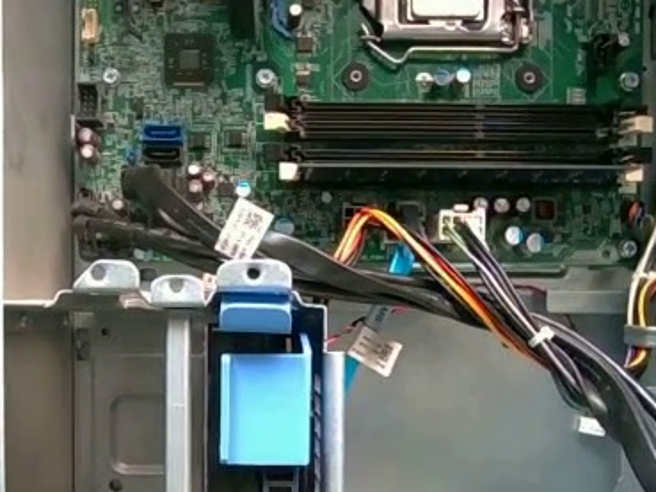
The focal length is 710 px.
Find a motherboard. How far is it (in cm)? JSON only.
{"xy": [317, 61], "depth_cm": 29.9}
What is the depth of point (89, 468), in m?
0.316
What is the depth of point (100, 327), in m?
0.316
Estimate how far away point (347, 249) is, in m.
0.261
